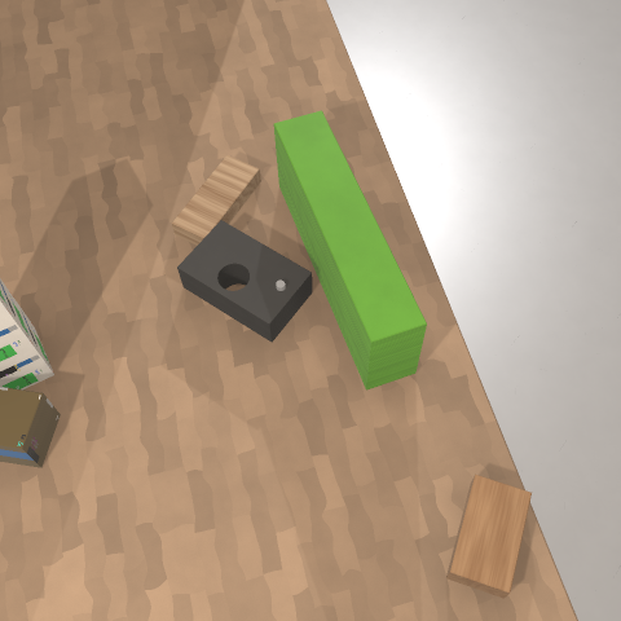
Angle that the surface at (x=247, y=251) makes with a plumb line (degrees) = 90°
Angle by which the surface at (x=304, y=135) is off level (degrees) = 0°
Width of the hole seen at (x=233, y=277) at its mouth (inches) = 1.2 inches
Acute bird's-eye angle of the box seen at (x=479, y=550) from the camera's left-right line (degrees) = 70°
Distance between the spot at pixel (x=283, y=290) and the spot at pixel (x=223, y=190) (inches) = 5.9 inches
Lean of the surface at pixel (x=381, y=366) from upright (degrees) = 0°
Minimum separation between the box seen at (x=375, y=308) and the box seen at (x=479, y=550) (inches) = 4.5 inches
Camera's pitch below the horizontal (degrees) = 60°
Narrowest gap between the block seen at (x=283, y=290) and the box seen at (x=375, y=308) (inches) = 0.4 inches
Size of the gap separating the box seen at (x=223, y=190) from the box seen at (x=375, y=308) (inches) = 0.8 inches
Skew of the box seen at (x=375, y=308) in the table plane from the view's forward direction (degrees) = 17°
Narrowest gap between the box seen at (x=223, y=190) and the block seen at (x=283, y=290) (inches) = 0.3 inches
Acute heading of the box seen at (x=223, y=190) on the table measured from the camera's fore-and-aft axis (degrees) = 32°
